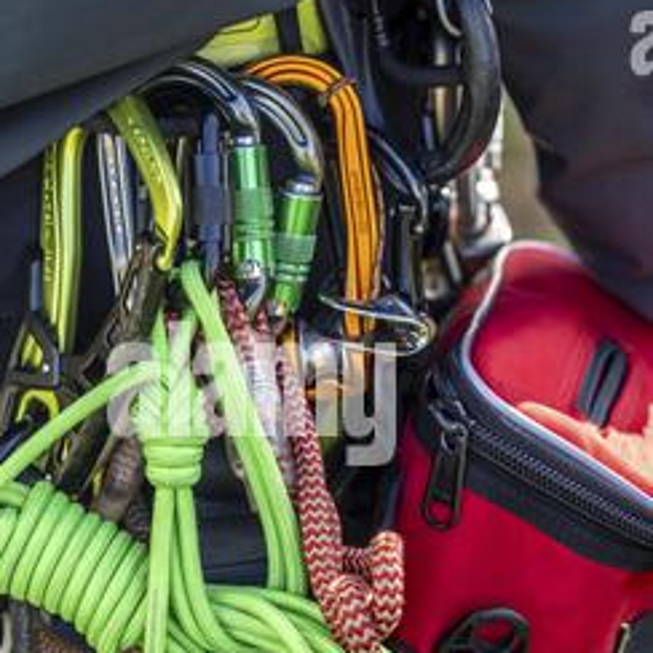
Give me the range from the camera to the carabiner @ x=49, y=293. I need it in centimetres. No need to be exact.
109
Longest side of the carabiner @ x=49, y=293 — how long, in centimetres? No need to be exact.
11
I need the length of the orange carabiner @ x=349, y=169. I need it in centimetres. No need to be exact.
11
